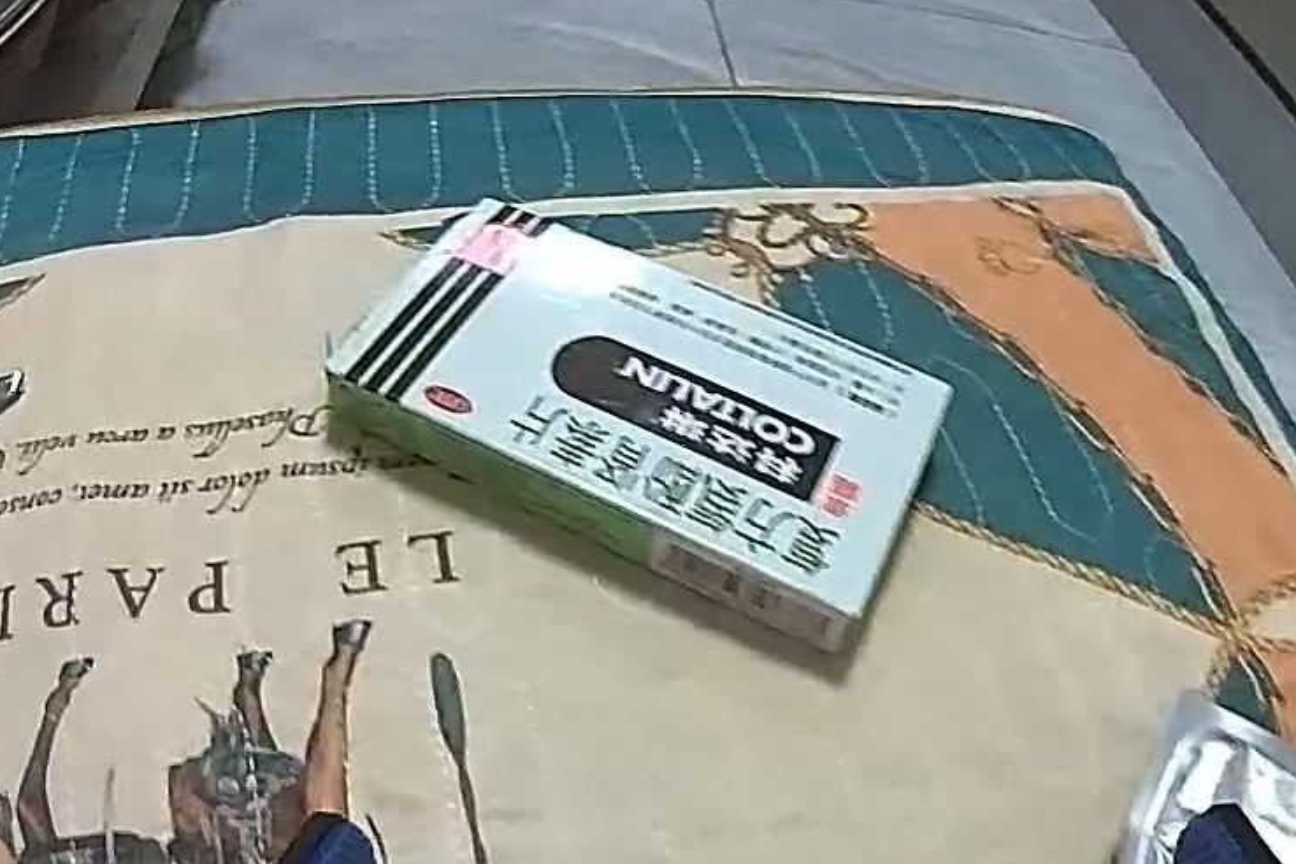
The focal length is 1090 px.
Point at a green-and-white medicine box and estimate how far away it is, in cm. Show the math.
Pixel: (713, 439)
Edge pixels: (381, 301), (901, 524)
Size in the image = sqrt((901 - 381)**2 + (524 - 301)**2) = 566 px
True size ~ 12.6 cm
Depth = focal length * true size / size in the image = 1090 * 12.6 / 566 = 24.3 cm
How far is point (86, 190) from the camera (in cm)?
24.7
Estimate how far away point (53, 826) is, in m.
0.163
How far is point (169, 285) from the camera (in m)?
0.238
